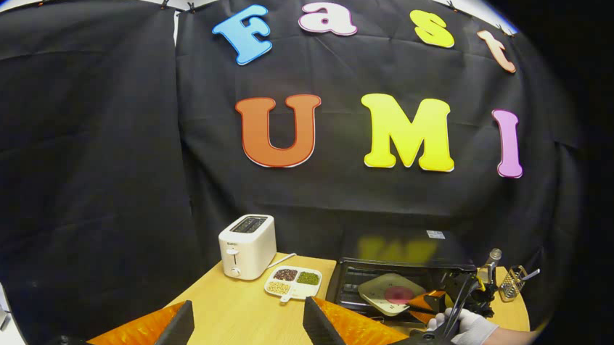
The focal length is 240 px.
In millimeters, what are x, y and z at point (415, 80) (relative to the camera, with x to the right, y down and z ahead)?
(404, -376, 704)

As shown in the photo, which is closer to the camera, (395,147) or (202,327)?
(202,327)

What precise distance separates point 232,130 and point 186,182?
0.287 m

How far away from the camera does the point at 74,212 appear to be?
1.338 feet

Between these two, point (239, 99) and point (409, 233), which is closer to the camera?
point (409, 233)

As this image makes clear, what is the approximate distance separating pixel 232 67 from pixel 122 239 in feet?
2.689

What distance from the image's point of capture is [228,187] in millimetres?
811

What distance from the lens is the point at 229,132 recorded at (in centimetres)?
79.6

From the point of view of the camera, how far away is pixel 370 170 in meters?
0.757

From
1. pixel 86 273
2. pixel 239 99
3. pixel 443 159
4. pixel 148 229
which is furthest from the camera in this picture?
pixel 239 99

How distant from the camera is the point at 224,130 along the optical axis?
79.3cm

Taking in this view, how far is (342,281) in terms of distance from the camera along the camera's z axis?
1.390 feet

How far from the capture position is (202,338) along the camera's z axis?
1.076ft

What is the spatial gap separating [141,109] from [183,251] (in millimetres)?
634

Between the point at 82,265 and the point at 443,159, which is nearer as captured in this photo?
the point at 82,265

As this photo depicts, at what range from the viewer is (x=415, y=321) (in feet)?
1.286

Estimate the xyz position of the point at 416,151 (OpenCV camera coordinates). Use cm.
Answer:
(37.7, -9.3, 73.2)

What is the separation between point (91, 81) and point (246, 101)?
1.833 feet

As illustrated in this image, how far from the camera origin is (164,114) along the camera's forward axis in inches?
27.75

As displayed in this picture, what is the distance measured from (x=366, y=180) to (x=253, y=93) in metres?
0.521

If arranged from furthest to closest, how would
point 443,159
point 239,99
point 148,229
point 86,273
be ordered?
1. point 239,99
2. point 443,159
3. point 148,229
4. point 86,273

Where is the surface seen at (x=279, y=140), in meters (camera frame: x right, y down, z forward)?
(-0.090, -0.128, 0.794)

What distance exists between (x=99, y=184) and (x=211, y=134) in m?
0.443
